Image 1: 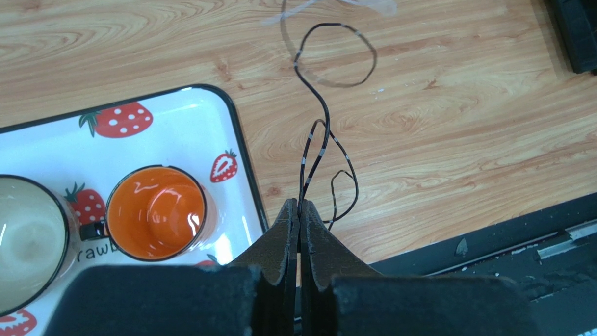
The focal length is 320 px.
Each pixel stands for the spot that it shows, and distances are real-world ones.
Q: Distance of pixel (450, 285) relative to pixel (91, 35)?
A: ~502mm.
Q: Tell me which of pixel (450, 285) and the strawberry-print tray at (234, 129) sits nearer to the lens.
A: Pixel (450, 285).
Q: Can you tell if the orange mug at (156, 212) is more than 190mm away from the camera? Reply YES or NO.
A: YES.
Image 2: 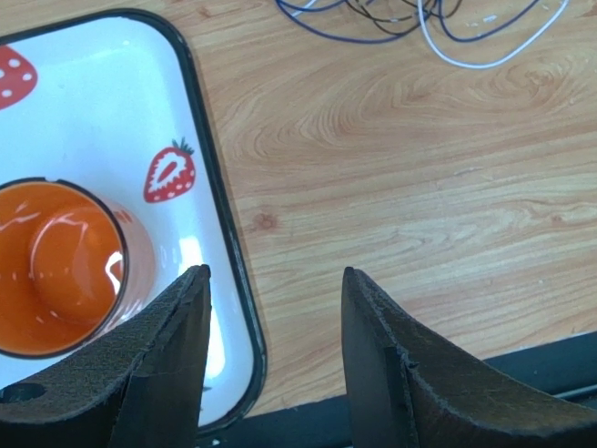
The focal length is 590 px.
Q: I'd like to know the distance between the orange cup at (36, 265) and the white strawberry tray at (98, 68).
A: ~129mm.
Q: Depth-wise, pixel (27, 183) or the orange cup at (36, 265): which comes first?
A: Pixel (27, 183).
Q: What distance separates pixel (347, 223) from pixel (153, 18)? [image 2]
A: ~177mm.
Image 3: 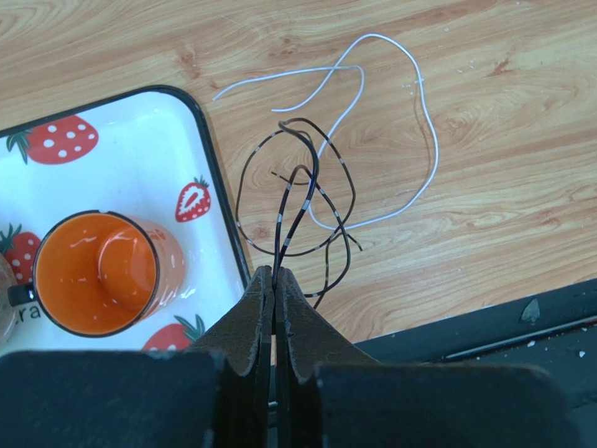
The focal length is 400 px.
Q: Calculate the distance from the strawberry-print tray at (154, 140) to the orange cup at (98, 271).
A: ~126mm.
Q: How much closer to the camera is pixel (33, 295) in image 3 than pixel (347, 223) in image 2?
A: 90mm.
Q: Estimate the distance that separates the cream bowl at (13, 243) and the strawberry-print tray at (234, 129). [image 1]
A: ~263mm.
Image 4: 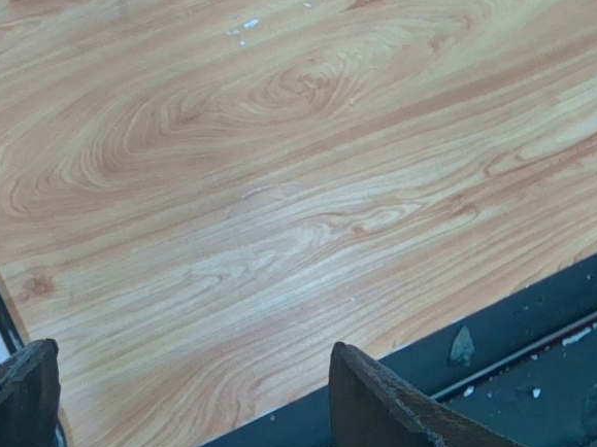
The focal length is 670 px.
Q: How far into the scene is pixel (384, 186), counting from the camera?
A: ~414mm.
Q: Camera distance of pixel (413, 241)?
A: ~414mm.
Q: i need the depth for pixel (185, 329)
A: ~365mm.
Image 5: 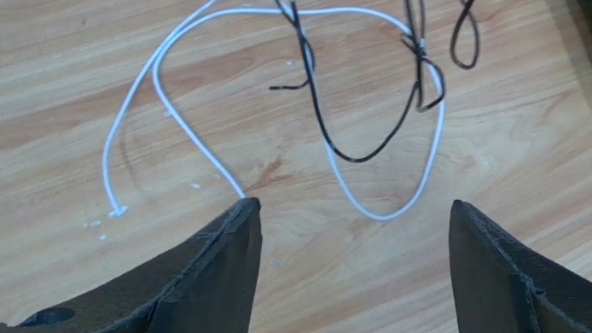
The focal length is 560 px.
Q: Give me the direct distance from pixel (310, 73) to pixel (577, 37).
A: ~174mm.
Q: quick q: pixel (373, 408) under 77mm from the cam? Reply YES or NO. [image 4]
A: NO.
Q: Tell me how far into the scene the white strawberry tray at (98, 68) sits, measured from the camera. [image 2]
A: ~369mm.
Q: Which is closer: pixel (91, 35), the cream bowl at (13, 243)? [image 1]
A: The cream bowl at (13, 243).
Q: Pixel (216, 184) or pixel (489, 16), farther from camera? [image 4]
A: Pixel (489, 16).
